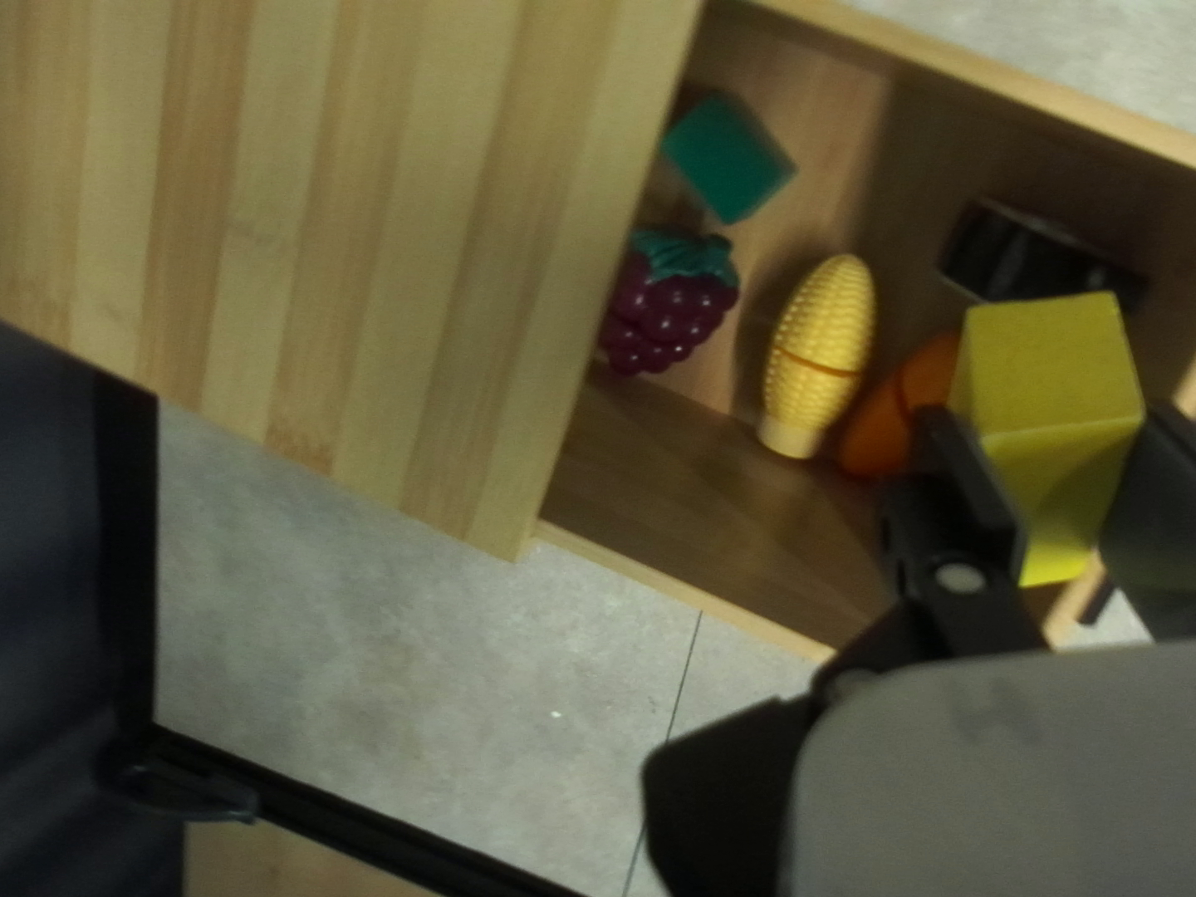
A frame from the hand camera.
Prompt: At what distance from the camera does the yellow block located at column 1051, row 391 appear?
Response: 5.8 inches

Prompt: How broad is the green block located at column 727, row 157?
Response: 1.6 inches

Prompt: The grapes located at column 669, row 309 and the yellow block located at column 1051, row 391: distance?
Response: 7.8 inches

Prompt: Next, the distance between the corn located at column 820, row 346 and the green block located at column 727, row 157.
Response: 2.9 inches

Prompt: How far is the grapes located at column 669, row 309 from me, looking through this camera?
Response: 12.8 inches

